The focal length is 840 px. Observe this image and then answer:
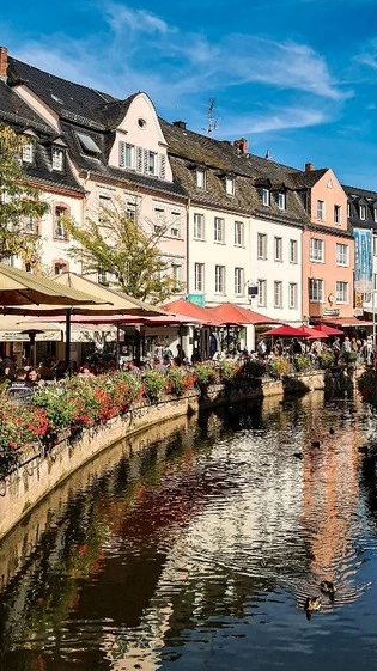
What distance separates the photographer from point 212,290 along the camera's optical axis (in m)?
48.9

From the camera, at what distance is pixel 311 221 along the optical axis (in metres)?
59.7

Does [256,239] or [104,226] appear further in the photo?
[256,239]

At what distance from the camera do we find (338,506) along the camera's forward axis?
1790 centimetres

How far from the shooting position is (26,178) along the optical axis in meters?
34.5

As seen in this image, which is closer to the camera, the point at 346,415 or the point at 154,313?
the point at 154,313

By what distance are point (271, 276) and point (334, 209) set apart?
11056mm

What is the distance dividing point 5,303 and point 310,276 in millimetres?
44043

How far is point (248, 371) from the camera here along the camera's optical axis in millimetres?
41773

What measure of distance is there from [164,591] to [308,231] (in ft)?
161

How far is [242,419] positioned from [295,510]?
15.9 meters

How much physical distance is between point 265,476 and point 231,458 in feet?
9.16

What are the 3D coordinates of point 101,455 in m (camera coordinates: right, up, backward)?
(-2.42, -3.31, -23.74)

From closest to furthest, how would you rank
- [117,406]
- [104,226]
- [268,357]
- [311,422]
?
1. [117,406]
2. [311,422]
3. [104,226]
4. [268,357]

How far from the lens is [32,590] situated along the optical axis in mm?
12428

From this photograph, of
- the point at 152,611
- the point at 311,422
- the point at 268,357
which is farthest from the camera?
the point at 268,357

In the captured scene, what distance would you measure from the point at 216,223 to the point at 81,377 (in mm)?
28828

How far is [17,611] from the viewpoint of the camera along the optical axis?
1159 centimetres

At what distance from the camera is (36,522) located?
16060 millimetres

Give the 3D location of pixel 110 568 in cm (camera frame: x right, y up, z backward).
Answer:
(-120, -360, -1335)

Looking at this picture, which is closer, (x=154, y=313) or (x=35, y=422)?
(x=35, y=422)

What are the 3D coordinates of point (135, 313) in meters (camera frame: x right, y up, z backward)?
(-1.63, 0.68, -26.21)

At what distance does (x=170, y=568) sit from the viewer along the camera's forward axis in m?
13.3
